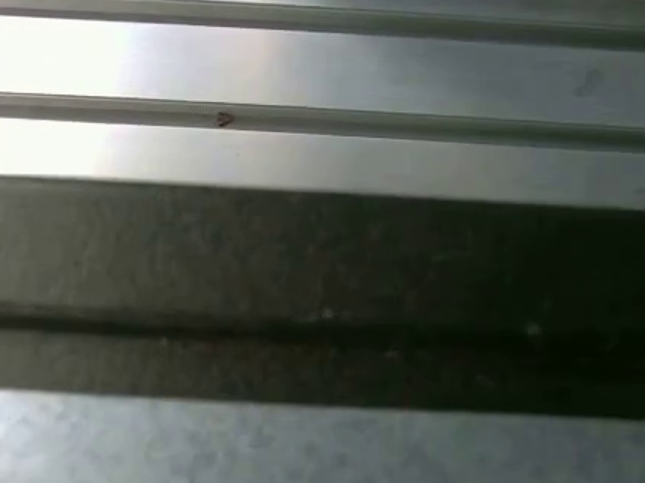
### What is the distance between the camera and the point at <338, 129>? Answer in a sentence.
The camera sees the point at <338, 129> at a depth of 225 mm.

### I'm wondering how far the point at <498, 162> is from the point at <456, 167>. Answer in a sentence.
distance from the point at <456, 167> to the point at <498, 162> is roughly 16 mm

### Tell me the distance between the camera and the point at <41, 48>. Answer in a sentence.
In camera coordinates, the point at <41, 48> has a depth of 213 mm.

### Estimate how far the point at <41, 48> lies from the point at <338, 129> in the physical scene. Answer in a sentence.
The vector from the point at <338, 129> to the point at <41, 48> has a length of 114 mm.

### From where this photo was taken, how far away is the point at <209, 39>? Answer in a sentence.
From the lens, the point at <209, 39> is about 222 mm away.

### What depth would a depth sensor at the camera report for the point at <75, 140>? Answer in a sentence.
The distance between the lens and the point at <75, 140> is 209 mm.

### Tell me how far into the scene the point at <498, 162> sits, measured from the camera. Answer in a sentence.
Along the camera's viewing axis, the point at <498, 162> is 227 mm out.

